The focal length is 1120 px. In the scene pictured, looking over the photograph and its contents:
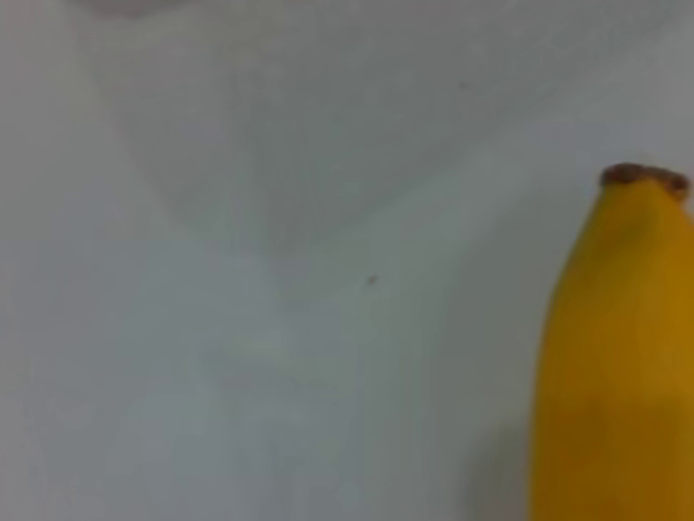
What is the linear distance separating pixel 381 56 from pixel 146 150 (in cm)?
6.2

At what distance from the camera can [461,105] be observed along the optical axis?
0.746ft

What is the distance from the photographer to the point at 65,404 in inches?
10.85

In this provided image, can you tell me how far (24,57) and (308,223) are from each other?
0.09m

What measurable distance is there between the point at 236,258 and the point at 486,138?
0.209 ft

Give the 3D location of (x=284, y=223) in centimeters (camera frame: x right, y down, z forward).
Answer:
(-1.4, -0.8, 24.6)

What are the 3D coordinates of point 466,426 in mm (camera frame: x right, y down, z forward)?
(25, 34, 229)

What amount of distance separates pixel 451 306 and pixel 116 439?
9.3cm

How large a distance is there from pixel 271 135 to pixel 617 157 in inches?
2.96

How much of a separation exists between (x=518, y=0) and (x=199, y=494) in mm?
130

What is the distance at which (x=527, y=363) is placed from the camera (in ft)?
0.73

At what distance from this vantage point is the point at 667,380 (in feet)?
0.58

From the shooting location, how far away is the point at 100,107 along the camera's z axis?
0.27 metres

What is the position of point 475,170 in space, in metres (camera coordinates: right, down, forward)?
(0.026, -0.018, 0.226)

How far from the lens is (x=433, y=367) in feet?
0.76

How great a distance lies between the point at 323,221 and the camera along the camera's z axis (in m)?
0.24

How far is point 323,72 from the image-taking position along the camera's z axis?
24.0 cm

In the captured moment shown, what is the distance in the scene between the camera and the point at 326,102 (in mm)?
240
